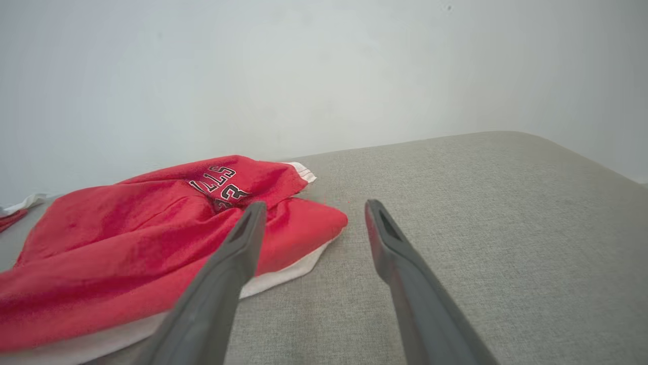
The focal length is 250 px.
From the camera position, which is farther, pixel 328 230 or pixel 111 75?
pixel 111 75

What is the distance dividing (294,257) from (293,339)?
0.060m

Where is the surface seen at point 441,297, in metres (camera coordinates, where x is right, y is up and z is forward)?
(0.032, -0.026, 0.067)

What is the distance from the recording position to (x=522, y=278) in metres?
0.185

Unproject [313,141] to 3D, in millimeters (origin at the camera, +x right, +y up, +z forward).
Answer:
(-30, 150, 617)

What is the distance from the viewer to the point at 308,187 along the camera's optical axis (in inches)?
13.10

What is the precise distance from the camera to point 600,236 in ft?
0.673

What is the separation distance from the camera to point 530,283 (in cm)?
18.0

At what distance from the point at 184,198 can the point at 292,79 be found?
41.9cm

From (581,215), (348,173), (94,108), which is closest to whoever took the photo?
(581,215)

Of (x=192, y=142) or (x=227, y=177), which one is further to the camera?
(x=192, y=142)

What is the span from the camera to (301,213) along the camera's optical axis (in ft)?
0.748

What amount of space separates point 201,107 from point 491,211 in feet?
2.001

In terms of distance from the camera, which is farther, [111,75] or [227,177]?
[111,75]

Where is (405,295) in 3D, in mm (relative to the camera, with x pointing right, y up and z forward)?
(23, -27, 71)

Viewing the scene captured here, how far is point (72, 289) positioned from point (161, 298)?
6.5 cm

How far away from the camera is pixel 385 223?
97mm

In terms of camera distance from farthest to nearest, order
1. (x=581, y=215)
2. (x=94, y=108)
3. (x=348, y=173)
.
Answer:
(x=94, y=108) → (x=348, y=173) → (x=581, y=215)

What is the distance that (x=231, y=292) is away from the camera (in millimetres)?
75

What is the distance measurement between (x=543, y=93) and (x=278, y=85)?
60.8cm

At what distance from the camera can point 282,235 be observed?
206mm

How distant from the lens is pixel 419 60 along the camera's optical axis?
0.525 m

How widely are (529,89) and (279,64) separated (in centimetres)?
56.8
